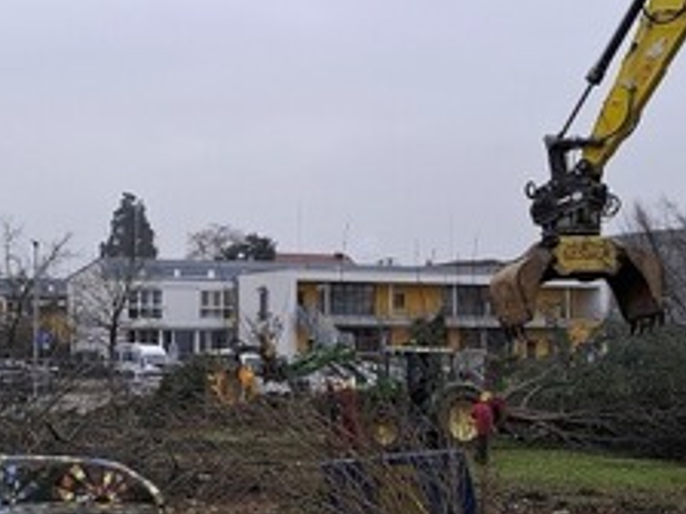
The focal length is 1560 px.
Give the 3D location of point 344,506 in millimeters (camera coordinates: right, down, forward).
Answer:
(11, 1538, 9559)

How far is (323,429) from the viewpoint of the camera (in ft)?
35.2

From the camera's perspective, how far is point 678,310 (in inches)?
2292

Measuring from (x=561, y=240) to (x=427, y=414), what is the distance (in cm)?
763

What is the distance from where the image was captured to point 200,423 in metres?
21.9

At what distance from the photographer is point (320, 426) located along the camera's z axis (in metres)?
10.9

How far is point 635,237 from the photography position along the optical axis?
207 ft

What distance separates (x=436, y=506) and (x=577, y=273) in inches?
377

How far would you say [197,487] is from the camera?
61.7 ft

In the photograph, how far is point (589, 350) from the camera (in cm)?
3400

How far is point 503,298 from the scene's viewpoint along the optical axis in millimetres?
18383

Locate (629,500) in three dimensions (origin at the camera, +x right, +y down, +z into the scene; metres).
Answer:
(3.85, 3.29, 21.19)

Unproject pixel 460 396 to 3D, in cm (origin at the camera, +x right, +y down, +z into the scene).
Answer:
(203, 242, 2717)

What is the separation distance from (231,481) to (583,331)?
23157 mm

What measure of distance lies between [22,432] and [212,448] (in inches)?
110

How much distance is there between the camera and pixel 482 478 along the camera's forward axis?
1086cm
